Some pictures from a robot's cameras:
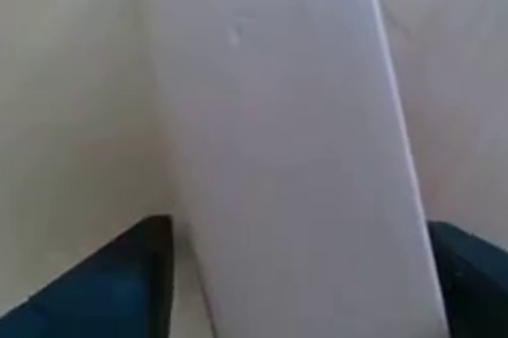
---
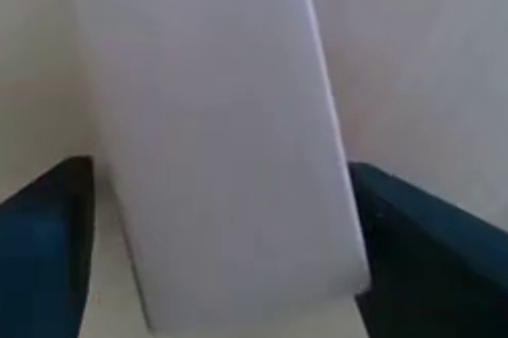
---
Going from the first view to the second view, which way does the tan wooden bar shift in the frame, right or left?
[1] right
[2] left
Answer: 2
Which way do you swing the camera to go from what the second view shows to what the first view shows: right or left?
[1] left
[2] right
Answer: 1
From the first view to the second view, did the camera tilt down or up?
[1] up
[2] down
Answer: 2
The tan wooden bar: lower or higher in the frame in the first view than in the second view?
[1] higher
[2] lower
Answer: 2
